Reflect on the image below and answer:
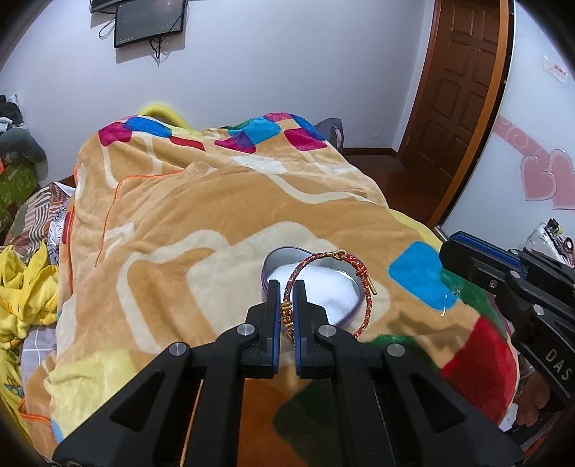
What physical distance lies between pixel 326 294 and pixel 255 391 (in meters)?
0.10

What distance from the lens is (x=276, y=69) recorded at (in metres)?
1.11

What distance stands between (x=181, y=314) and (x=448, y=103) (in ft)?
6.81

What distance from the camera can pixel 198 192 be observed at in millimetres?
273

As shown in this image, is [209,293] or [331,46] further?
[331,46]

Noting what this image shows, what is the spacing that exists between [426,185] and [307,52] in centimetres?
148.5

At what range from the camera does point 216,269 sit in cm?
22.5

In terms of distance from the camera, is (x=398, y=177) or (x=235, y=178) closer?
(x=235, y=178)

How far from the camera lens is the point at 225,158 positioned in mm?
507

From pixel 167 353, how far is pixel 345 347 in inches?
2.49

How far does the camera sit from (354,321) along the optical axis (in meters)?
0.19

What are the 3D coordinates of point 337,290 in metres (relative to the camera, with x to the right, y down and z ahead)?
(0.045, 0.053, 0.192)

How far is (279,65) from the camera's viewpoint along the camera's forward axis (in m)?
1.09

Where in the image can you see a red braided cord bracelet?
(325,268)

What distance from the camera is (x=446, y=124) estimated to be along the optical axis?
1.31 meters

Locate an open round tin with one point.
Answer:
[284,256]

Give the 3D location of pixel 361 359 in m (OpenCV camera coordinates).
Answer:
(0.025, 0.043, 0.062)

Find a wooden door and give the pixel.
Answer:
(456, 90)

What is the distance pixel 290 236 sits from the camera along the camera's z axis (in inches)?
10.50

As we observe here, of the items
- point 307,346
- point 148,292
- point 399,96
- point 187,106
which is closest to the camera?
point 307,346
